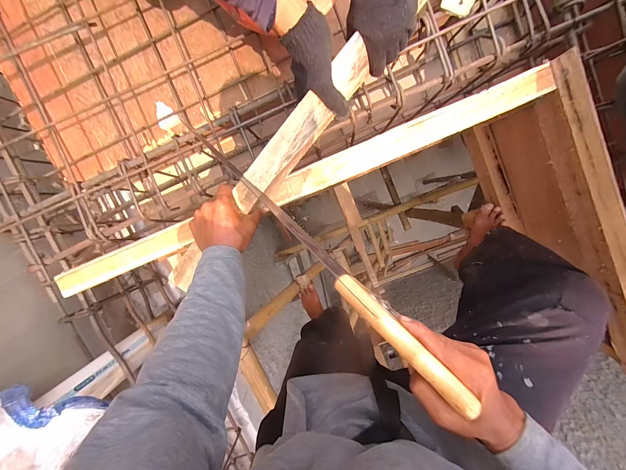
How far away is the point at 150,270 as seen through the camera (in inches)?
31.76

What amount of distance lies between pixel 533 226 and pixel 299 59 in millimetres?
710

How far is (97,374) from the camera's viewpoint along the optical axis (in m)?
0.543

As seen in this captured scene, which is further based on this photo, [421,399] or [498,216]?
[498,216]

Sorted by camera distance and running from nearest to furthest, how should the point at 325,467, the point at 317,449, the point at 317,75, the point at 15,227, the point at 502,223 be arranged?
1. the point at 325,467
2. the point at 317,449
3. the point at 317,75
4. the point at 15,227
5. the point at 502,223

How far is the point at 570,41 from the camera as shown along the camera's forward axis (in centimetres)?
47.9

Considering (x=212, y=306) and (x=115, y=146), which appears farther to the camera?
(x=115, y=146)

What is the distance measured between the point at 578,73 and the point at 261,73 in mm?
568

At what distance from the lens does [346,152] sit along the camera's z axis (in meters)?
0.463

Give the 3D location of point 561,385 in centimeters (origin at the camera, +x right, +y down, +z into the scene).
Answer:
(32.2, 19.5, 34.1)

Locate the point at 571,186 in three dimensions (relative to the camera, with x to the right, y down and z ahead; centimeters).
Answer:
(47.9, -9.0, 48.9)

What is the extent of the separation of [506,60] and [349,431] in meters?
0.751

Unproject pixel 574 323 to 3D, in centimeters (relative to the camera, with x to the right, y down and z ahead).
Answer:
(34.7, 11.7, 34.9)

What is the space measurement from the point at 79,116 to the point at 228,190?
50.3 cm

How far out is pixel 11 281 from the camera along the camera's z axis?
22.87 inches

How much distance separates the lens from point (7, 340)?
1.801 ft

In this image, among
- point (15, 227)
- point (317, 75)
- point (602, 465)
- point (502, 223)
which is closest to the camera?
point (317, 75)

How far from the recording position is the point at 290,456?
0.757ft

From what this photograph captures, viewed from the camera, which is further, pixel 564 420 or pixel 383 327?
pixel 564 420

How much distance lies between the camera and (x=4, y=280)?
22.45 inches

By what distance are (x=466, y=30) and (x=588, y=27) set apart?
240 mm

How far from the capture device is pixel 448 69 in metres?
0.475

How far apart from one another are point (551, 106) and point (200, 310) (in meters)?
0.657
